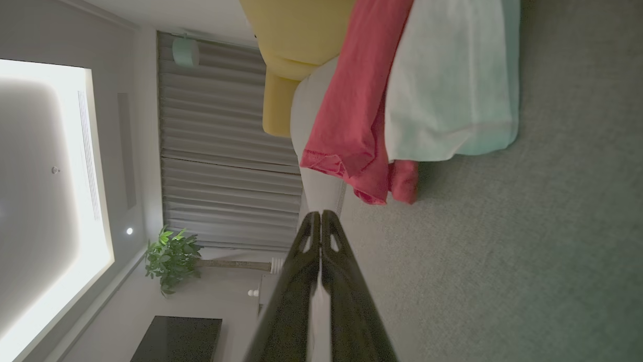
What's the depth to the garment @ column 402, row 105, in m? Tell me briefly.
Answer:
I'd say 0.16 m.
Work out how far the spot at pixel column 115, row 38 is from the camera's viewpoint. Answer in m. Tell me briefly.
Answer:
That's 2.74 m.
Compute the depth of the spot at pixel column 580, row 204 in camera coordinates. Answer in m. Tell me briefly.
Answer:
The spot at pixel column 580, row 204 sits about 0.10 m away.
Need to know if the spot at pixel column 92, row 286 is further from the camera than the spot at pixel column 218, row 149.
Answer:
no
How far is the spot at pixel column 47, row 334 from me, looking through this camera, in m? Tell me briefly.
Answer:
Roughly 2.03 m from the viewpoint.
